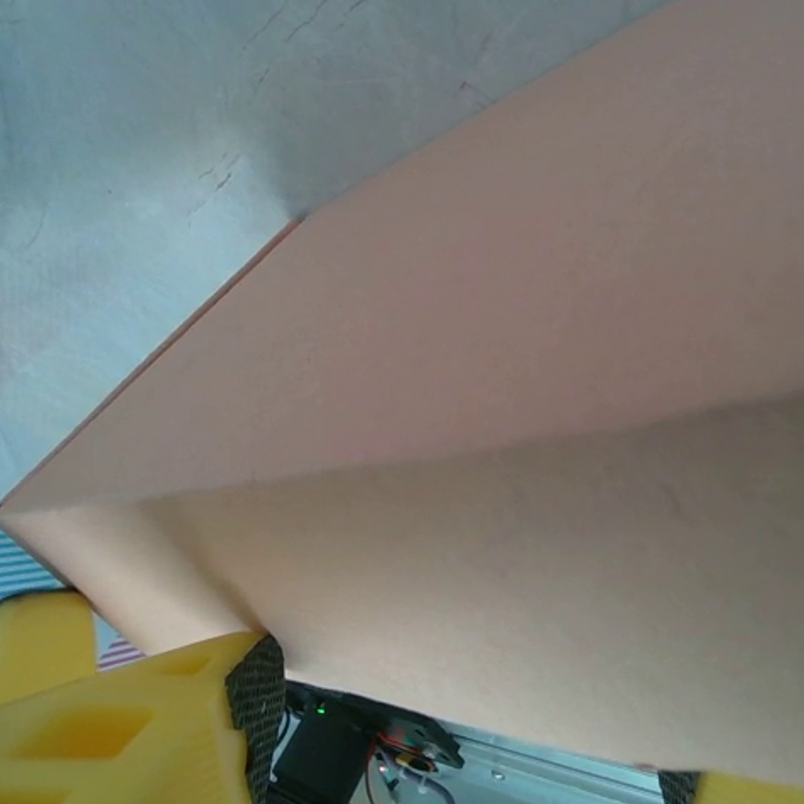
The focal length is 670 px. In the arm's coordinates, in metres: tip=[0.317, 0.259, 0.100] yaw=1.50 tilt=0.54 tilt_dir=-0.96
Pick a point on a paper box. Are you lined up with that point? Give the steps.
Paper box: at (595, 424)
Where the gripper would land: (629, 302)
Error right in the picture ≈ 0.013 m, ignoring height (the point only appears left of the landing spot because of the viewpoint)
Error up in the picture ≈ 0.059 m, ignoring height (the point only appears below the landing spot because of the viewpoint)
Picture right, in the arm's axes = (cos(yaw), sin(yaw)) = (cos(1.50), sin(1.50)) = (0.071, 0.997)
Picture up, in the arm's axes = (-sin(yaw), cos(yaw)) = (-0.997, 0.071)
Move = error right × picture right + error up × picture up = 0.013 × (0.071, 0.997) + 0.059 × (-0.997, 0.071) = (-0.058, 0.017) m
Goal = tip + move = (0.317, 0.259) + (-0.058, 0.017) = (0.259, 0.276) m
Distance to move = √((-0.058)² + 0.017²) = 0.060 m
Lined up (within 0.02 m)? 0.060 ≥ 0.02, so no
